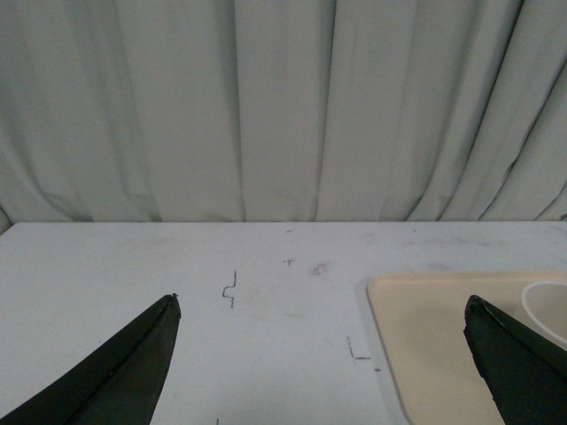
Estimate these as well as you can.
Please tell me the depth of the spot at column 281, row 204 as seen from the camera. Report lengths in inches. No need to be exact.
23 inches
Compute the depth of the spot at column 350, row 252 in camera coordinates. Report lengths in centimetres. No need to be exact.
54 centimetres
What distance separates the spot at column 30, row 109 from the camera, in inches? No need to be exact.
19 inches
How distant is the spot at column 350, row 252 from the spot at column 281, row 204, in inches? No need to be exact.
5 inches
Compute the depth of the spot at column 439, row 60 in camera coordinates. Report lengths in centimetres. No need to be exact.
46 centimetres
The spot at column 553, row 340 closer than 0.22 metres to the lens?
No
